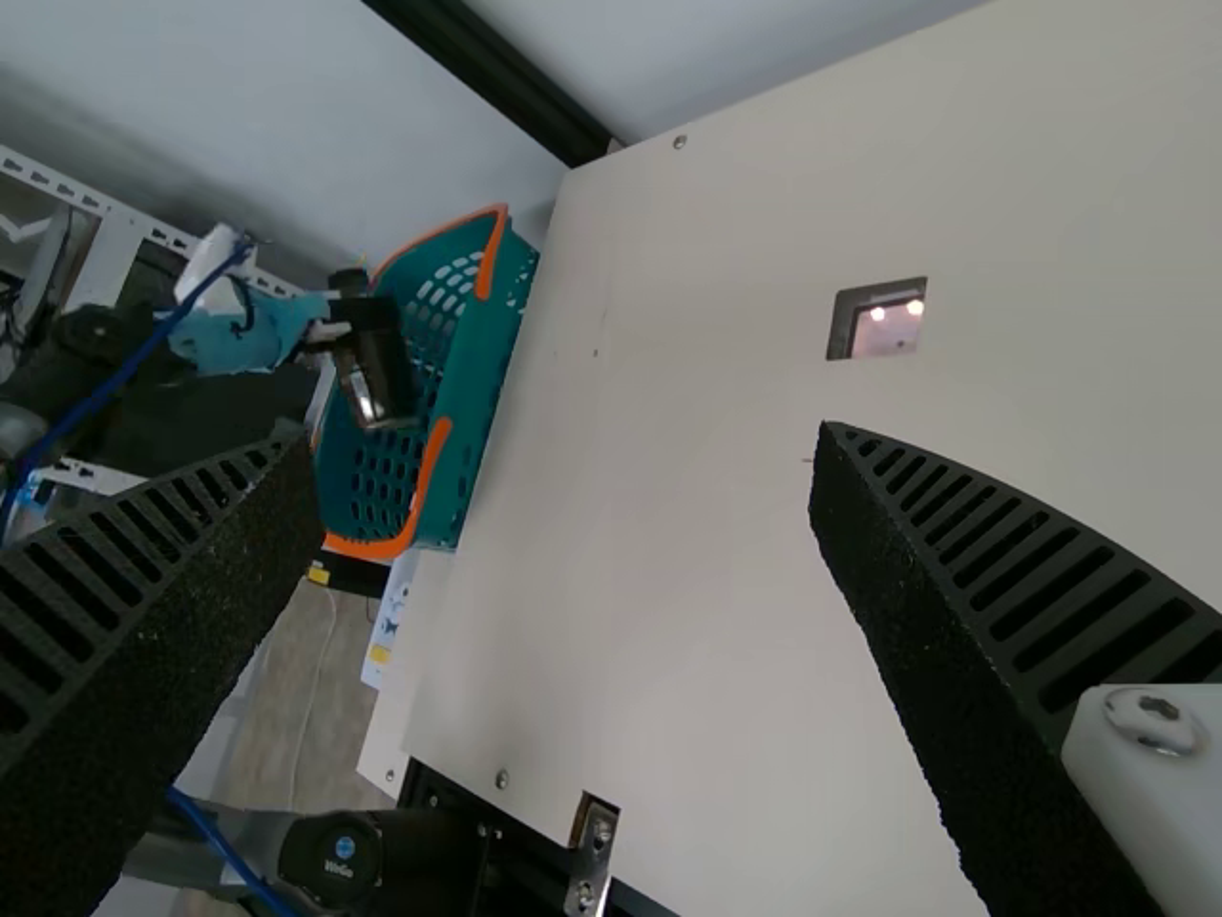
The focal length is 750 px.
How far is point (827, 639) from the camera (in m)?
0.431
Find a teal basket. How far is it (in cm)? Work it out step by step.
Pixel: (392, 488)
Edge pixels: (368, 558), (464, 218)
Size in the image = sqrt((464 - 368)**2 + (558 - 218)**2) = 353 px
Real size ~ 39.5 cm
Distance from the camera = focal length * real size / size in the image = 750 * 39.5 / 353 = 83.9 cm
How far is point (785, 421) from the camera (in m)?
0.499
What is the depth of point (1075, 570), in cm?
7.8
